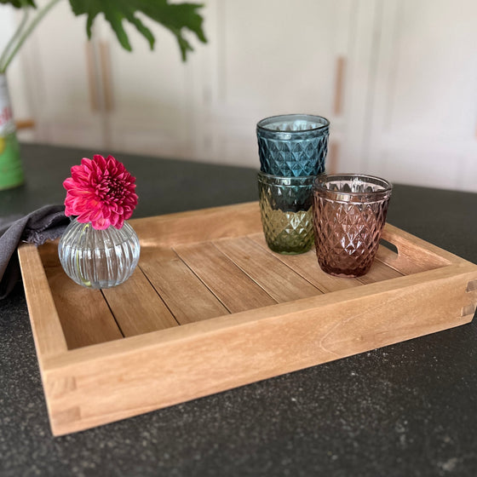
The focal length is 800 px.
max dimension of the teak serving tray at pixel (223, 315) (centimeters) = 43.7
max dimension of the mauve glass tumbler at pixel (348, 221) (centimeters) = 11.0
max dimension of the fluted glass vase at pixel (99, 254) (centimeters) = 8.5
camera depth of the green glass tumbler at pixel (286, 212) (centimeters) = 92.1
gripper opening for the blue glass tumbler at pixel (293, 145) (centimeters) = 7.9
